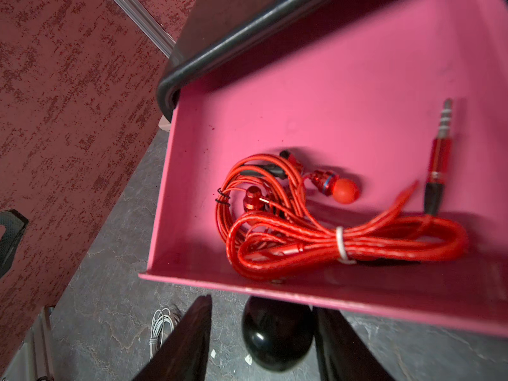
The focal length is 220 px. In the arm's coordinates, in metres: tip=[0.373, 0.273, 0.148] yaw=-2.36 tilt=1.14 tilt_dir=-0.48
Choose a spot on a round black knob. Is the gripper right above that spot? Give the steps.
Round black knob: at (276, 332)
Where the gripper would land: (259, 308)
Error right in the picture ≈ 0.012 m
Error up in the picture ≈ -0.009 m
Picture right, in the arm's axes = (cos(yaw), sin(yaw)) = (cos(-2.36), sin(-2.36)) = (-0.710, -0.704)
Picture up, in the arm's axes = (-sin(yaw), cos(yaw)) = (0.704, -0.710)
Move = error right × picture right + error up × picture up = 0.012 × (-0.710, -0.704) + (-0.009) × (0.704, -0.710) = (-0.015, -0.002) m
Goal = tip + move = (0.373, 0.273) + (-0.015, -0.002) = (0.358, 0.271) m
Distance to move = √((-0.015)² + (-0.002)²) = 0.015 m
Lined up (within 0.02 m)? 0.015 < 0.02, so yes
